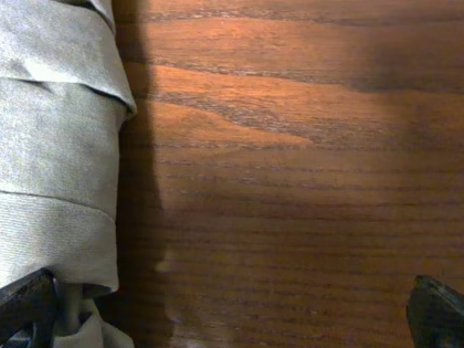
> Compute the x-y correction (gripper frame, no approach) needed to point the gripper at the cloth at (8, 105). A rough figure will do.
The in-plane displacement from the gripper axis to the cloth at (8, 105) amounts to 7 cm to the left and 4 cm up.
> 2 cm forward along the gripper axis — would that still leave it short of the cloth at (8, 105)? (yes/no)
Yes
